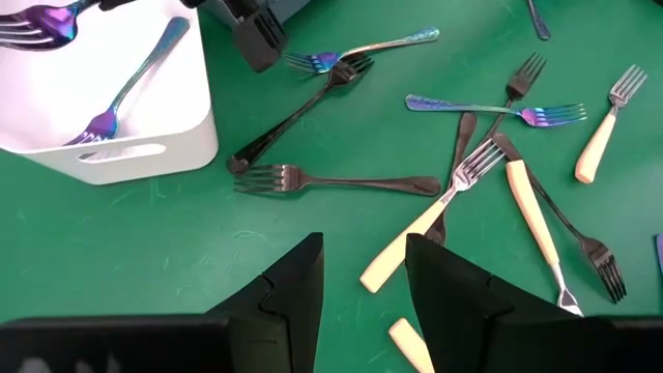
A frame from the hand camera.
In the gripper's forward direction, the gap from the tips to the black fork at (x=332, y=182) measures 21.6 cm.
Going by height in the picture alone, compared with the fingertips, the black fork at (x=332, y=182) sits higher.
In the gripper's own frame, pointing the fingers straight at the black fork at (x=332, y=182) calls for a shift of 1.4 cm left and 5.1 cm down.
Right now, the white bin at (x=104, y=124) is 28.2 cm from the gripper tips.
